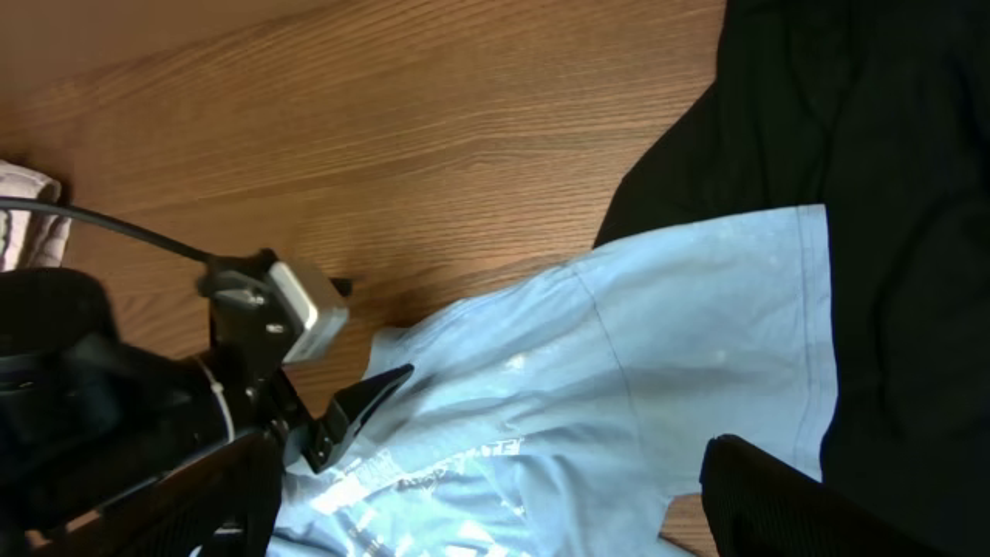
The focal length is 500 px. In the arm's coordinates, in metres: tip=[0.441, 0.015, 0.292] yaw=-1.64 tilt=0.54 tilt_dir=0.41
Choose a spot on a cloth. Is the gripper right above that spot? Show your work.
Cloth: at (652, 350)
Where the gripper would land: (595, 339)
Error right in the image ≈ 0.042 m
Error up in the image ≈ -0.007 m
Image right, in the arm's axes = (cos(yaw), sin(yaw)) = (cos(-1.64), sin(-1.64)) = (-0.069, -0.998)
Image up, in the arm's axes = (-sin(yaw), cos(yaw)) = (0.998, -0.069)
Move = error right * image right + error up * image up = 0.042 * (-0.069, -0.998) + (-0.007) * (0.998, -0.069) = (-0.010, -0.041) m
Target = tip + move = (0.441, 0.015) + (-0.010, -0.041) = (0.431, -0.026) m
Distance to move = sqrt((-0.010)^2 + (-0.041)^2) = 0.042 m
Lined up (within 0.02 m)? 0.042 >= 0.02, so no
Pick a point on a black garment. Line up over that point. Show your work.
Black garment: at (837, 121)
Where the gripper would land: (595, 339)
Error right in the image ≈ 0.164 m
Error up in the image ≈ 0.154 m
Image right, in the arm's axes = (cos(yaw), sin(yaw)) = (cos(-1.64), sin(-1.64)) = (-0.069, -0.998)
Image up, in the arm's axes = (-sin(yaw), cos(yaw)) = (0.998, -0.069)
Move = error right * image right + error up * image up = 0.164 * (-0.069, -0.998) + 0.154 * (0.998, -0.069) = (0.142, -0.174) m
Target = tip + move = (0.441, 0.015) + (0.142, -0.174) = (0.583, -0.159) m
Distance to move = sqrt(0.142^2 + (-0.174)^2) = 0.225 m
Already lined up (within 0.02 m)? 0.225 >= 0.02, so no
